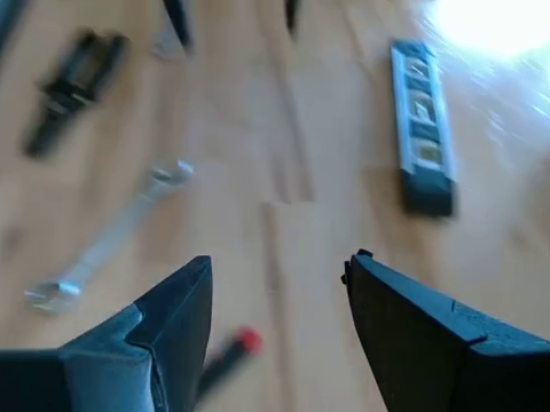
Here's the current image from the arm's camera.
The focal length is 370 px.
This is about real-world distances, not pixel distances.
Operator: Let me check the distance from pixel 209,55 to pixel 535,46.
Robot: ~38.8 centimeters
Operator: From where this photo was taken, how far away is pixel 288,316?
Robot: ~23.7 centimeters
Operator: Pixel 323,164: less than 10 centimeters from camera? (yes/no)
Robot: no
